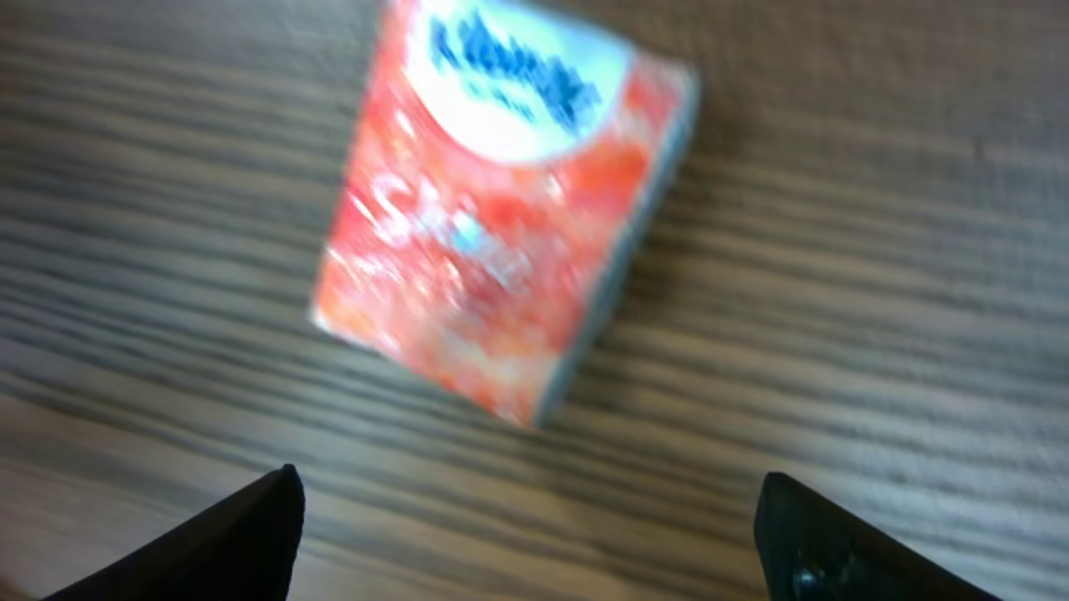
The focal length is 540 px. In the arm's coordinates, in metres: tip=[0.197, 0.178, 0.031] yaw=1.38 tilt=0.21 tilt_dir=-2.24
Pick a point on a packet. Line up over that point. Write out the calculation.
Packet: at (525, 124)
Spot straight below the gripper: (562, 384)
Gap right in the image ≈ -0.004 m
Gap up in the image ≈ 0.062 m
Image right, in the arm's axes = (cos(yaw), sin(yaw)) = (cos(1.38), sin(1.38)) = (0.190, 0.982)
Image up, in the arm's axes = (-sin(yaw), cos(yaw)) = (-0.982, 0.190)
Move = gap right × image right + gap up × image up = -0.004 × (0.190, 0.982) + 0.062 × (-0.982, 0.190) = (-0.062, 0.008) m
Goal = tip + move = (0.197, 0.178) + (-0.062, 0.008) = (0.135, 0.186) m
Length of the move = √((-0.062)² + 0.008²) = 0.063 m
Lined up already (within 0.02 m)? 0.063 ≥ 0.02, so no
